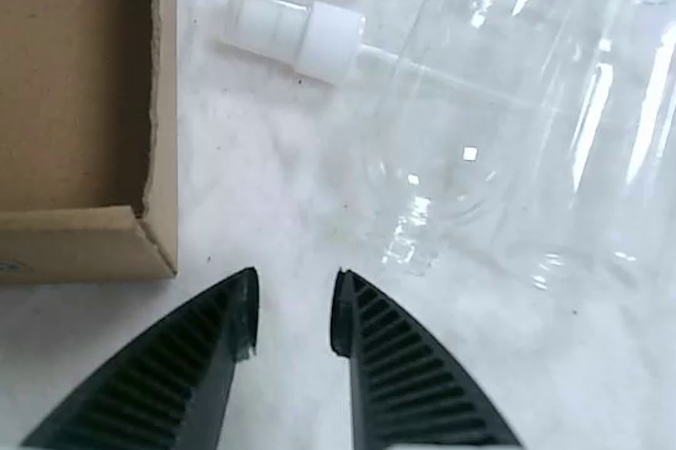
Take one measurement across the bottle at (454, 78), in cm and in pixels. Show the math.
True size ≈ 4.6 cm
Endpoints: (400, 55), (527, 110)
Size in the image = √((527 − 400)² + (110 − 55)²) = 138 px
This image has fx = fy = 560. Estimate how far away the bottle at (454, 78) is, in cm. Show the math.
Depth = focal length × true size / size in the image = 560 × 4.6 / 138 = 18.7 cm
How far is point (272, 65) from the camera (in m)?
0.190
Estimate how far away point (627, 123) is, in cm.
18.9
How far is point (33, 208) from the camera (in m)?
0.168
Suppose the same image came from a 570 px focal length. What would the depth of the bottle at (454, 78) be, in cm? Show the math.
Depth = focal length × true size / size in the image = 570 × 4.6 / 138 = 19.0 cm
